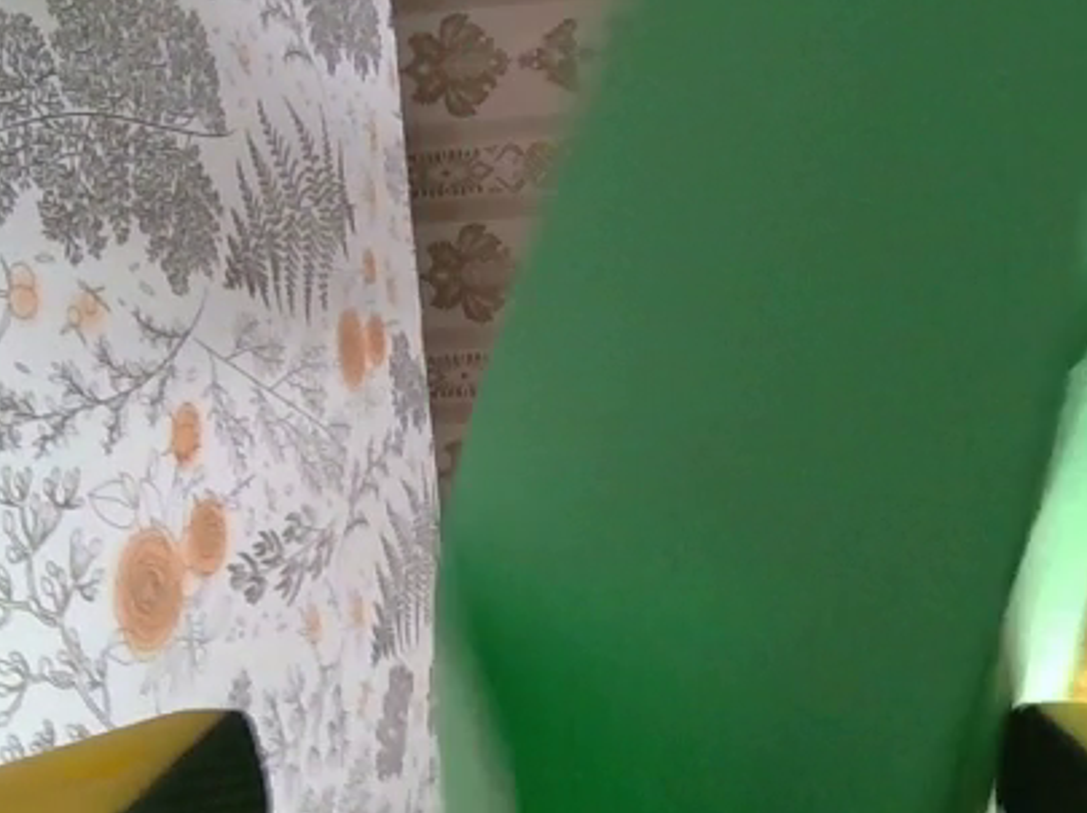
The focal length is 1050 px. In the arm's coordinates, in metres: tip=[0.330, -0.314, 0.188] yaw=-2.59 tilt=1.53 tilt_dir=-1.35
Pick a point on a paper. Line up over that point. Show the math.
Paper: pixel (817, 425)
Going straight down, the gripper lands at: (630, 754)
Gap right in the image ≈ -0.012 m (measured in the arm's xy plane; from this camera angle, the point appears right of the landing spot)
Gap up in the image ≈ 0.027 m
Image right, in the arm's axes = (cos(yaw), sin(yaw)) = (cos(-2.59), sin(-2.59)) = (-0.852, -0.524)
Image up, in the arm's axes = (-sin(yaw), cos(yaw)) = (0.524, -0.852)
Move = gap right · image right + gap up · image up = -0.012 · (-0.852, -0.524) + 0.027 · (0.524, -0.852) = (0.024, -0.017) m
Goal = tip + move = (0.330, -0.314) + (0.024, -0.017) = (0.354, -0.331) m
Distance to move = √(0.024² + (-0.017)²) = 0.029 m
Lined up before moving (within 0.02 m)? 0.029 ≥ 0.02, so no
